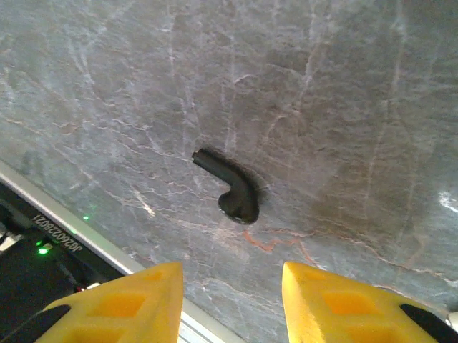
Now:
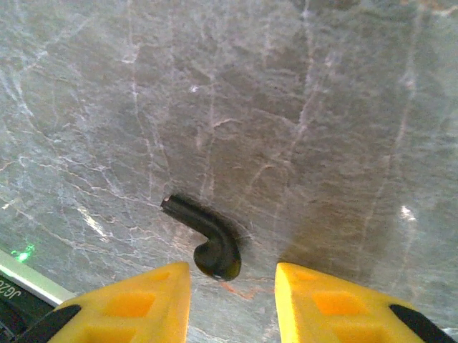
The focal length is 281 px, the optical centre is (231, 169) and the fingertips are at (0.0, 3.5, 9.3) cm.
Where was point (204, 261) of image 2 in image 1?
[226, 208]
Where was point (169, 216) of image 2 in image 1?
[199, 169]
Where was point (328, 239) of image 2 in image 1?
[336, 187]
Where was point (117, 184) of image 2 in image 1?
[158, 142]
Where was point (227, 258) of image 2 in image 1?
[246, 204]
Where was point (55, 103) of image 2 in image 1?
[111, 72]
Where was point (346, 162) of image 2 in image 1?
[348, 109]
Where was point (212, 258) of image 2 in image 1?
[233, 205]
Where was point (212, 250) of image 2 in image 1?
[233, 198]
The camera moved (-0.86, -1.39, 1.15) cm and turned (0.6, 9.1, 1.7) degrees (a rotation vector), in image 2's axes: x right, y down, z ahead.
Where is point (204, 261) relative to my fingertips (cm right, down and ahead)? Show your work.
Match in image 1: (226, 208)
Lens distortion: small
Without the rotation = (226, 208) rotated by (-0.6, -9.1, -1.7) degrees = (182, 212)
Parallax in y = 212 − 261 = -49 px
Pixels from centre = 212 − 169 = 43 px
Depth = (focal length × move down − pixels from centre × move ahead) ÷ parallax = (281 × (-1.39) − 43 × 1.15) ÷ (-49) = (-390.59 − 49.45) ÷ (-49) = -440.04 ÷ (-49) = 9.0 cm
Right of the camera = (x − centre x) × depth ÷ focal length = (204 − 231) × 9.0 ÷ 281 = -0.9 cm
Down from the camera = (y − centre y) × depth ÷ focal length = (261 − 169) × 9.0 ÷ 281 = 2.9 cm
Offset = (right, down, depth) − fingertips = (-0.9, 2.9, 9.0) − (0.0, 3.5, 9.3) = (-0.9, -0.6, -0.3) cm
Between the fingers? yes
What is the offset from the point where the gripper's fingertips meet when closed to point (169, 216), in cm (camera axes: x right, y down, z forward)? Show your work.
Match in image 1: (199, 169)
Lens distortion: small
Without the rotation = (199, 169) rotated by (-0.6, -9.1, -1.7) degrees = (153, 174)
Parallax in y = 174 − 216 = -42 px
Pixels from centre = 174 − 169 = 5 px
Depth = (focal length × move down − pixels from centre × move ahead) ÷ parallax = (281 × (-1.39) − 5 × 1.15) ÷ (-42) = (-390.59 − 5.75) ÷ (-42) = -396.34 ÷ (-42) = 9.4 cm
Right of the camera = (x − centre x) × depth ÷ focal length = (169 − 231) × 9.4 ÷ 281 = -2.1 cm
Down from the camera = (y − centre y) × depth ÷ focal length = (216 − 169) × 9.4 ÷ 281 = 1.6 cm
Offset = (right, down, depth) − fingertips = (-2.1, 1.6, 9.4) − (0.0, 3.5, 9.3) = (-2.1, -1.9, 0.1) cm
Between the fingers? maybe
